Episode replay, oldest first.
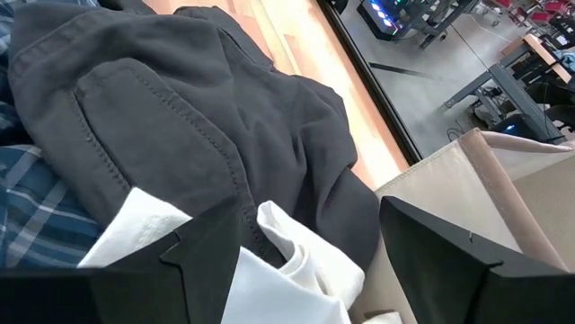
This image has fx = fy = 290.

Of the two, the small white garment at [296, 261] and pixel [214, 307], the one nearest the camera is pixel [214, 307].
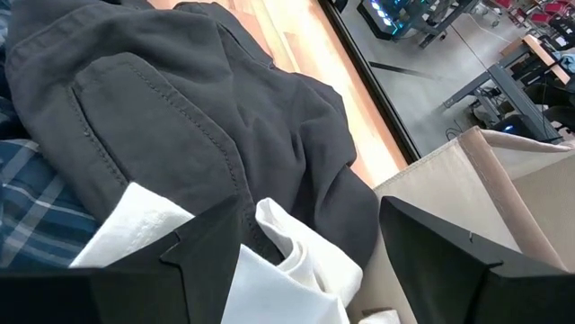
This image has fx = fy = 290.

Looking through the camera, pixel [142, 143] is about 141 mm away.
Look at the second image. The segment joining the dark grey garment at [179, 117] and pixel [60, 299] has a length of 127 mm.
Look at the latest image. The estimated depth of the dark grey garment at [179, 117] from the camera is 150 mm.
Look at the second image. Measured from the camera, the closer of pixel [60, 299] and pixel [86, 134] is pixel [60, 299].
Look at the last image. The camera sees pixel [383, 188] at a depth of 183 mm.
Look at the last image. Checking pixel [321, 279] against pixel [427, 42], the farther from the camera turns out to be pixel [427, 42].
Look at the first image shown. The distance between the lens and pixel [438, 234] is 72 mm.
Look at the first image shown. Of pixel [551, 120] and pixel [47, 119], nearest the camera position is pixel [47, 119].
